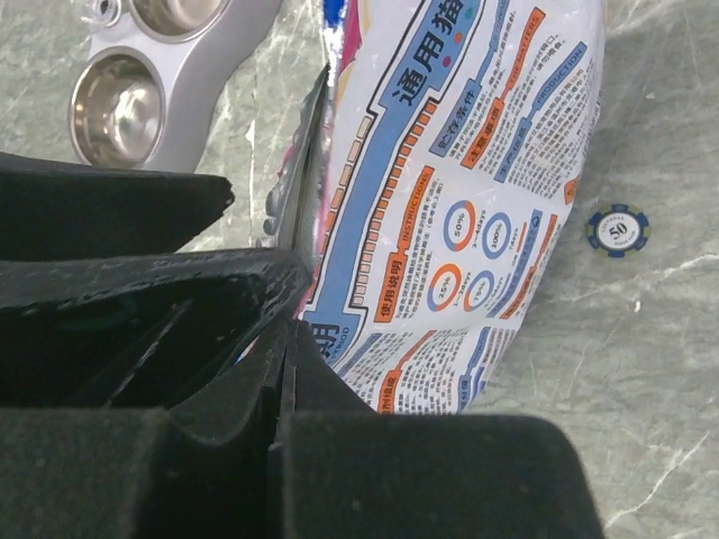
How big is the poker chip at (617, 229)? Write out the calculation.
Physical span ≈ 4.0 cm
Edges: (617, 203), (617, 257)
Span in pixels = 257 - 203 = 54 px
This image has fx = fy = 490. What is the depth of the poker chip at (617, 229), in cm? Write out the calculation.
Depth = focal length * physical span / span in pixels = 490 * 4.0 / 54 = 36.3 cm
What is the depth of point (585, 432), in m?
0.380
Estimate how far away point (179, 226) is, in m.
0.175
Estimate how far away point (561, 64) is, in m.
0.221
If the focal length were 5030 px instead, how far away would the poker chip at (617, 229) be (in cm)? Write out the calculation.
Depth = focal length * physical span / span in pixels = 5030 * 4.0 / 54 = 372.6 cm
